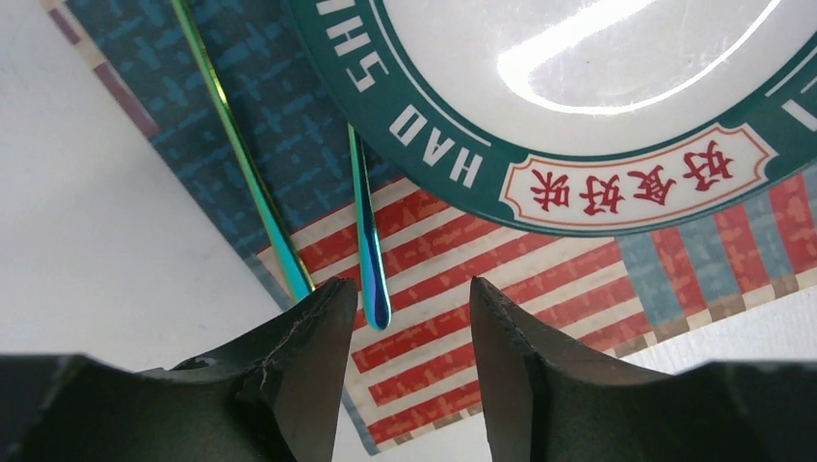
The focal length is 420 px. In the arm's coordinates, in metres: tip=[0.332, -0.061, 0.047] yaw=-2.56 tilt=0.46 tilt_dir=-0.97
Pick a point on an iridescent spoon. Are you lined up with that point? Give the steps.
Iridescent spoon: pixel (373, 276)
Where the gripper would land: (411, 252)
Offset right in the image ≈ -0.015 m
Offset up in the image ≈ -0.010 m
Image right, in the arm's axes = (cos(yaw), sin(yaw)) = (cos(-2.56), sin(-2.56)) = (-0.836, -0.549)
Image up, in the arm's axes = (-sin(yaw), cos(yaw)) = (0.549, -0.836)
Move = offset right × image right + offset up × image up = -0.015 × (-0.836, -0.549) + (-0.010) × (0.549, -0.836) = (0.007, 0.017) m
Target = tip + move = (0.332, -0.061) + (0.007, 0.017) = (0.339, -0.044) m
Length of the move = √(0.007² + 0.017²) = 0.018 m
Lined up (within 0.02 m)? 0.018 < 0.02, so yes
